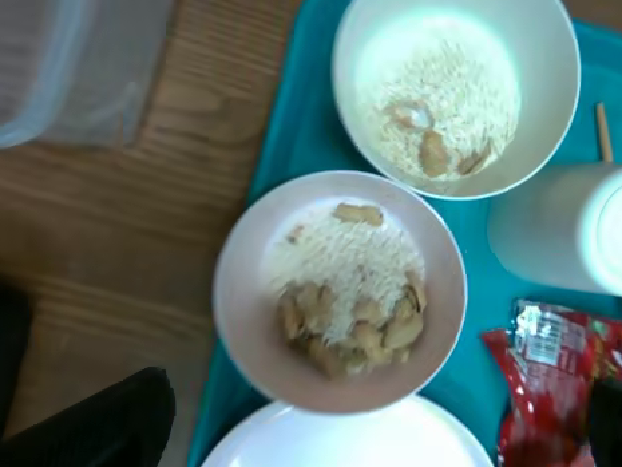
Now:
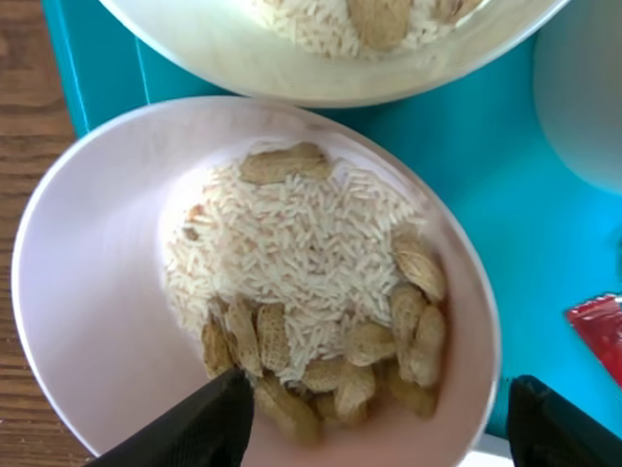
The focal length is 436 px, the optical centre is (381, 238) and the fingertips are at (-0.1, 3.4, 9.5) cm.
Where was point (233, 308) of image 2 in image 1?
[305, 289]
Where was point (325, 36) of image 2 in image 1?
[404, 162]
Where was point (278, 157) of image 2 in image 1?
[358, 209]
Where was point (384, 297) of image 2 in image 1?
[395, 301]
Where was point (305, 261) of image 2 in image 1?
[356, 271]
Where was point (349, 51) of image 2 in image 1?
[413, 172]
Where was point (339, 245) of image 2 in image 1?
[376, 267]
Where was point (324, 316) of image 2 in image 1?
[358, 305]
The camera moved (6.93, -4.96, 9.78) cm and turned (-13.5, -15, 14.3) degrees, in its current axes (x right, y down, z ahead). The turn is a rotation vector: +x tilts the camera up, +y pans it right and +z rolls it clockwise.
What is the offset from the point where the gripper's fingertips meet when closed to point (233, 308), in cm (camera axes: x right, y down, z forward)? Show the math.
In image 1: (305, 289)
Lens distortion: small
With the camera's turn undone = (305, 289) rotated by (13.5, 15, -14.3) degrees = (421, 189)
Disparity in x = 421 - 233 = 188 px
Pixels from centre = 421 - 381 = 40 px
Depth = (focal length · move right - pixels from centre · move ahead) / disparity = (436 · 6.93 - 40 · 9.78) / 188 = (3021.48 - 391.2) / 188 = 2630.28 / 188 = 14.0 cm
Right of the camera = (x - centre x) · depth / focal length = (233 - 381) · 14.0 / 436 = -4.8 cm
Down from the camera = (y - centre y) · depth / focal length = (308 - 238) · 14.0 / 436 = 2.2 cm
From the fingertips = (right, down, depth) - fingertips = (-4.8, 2.2, 14.0) - (-0.1, 3.4, 9.5) = (-4.7, -1.2, 4.5) cm
Between the fingers? no
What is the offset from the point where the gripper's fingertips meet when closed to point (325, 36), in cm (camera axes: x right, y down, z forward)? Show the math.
In image 1: (404, 162)
Lens distortion: small
With the camera's turn undone = (404, 162) rotated by (13.5, 15, -14.3) degrees = (492, 24)
Disparity in x = 492 - 325 = 167 px
Pixels from centre = 492 - 381 = 111 px
Depth = (focal length · move right - pixels from centre · move ahead) / disparity = (436 · 6.93 - 111 · 9.78) / 167 = (3021.48 - 1085.58) / 167 = 1935.9 / 167 = 11.6 cm
Right of the camera = (x - centre x) · depth / focal length = (325 - 381) · 11.6 / 436 = -1.5 cm
Down from the camera = (y - centre y) · depth / focal length = (36 - 238) · 11.6 / 436 = -5.4 cm
From the fingertips = (right, down, depth) - fingertips = (-1.5, -5.4, 11.6) - (-0.1, 3.4, 9.5) = (-1.4, -8.8, 2.1) cm
Between the fingers? no
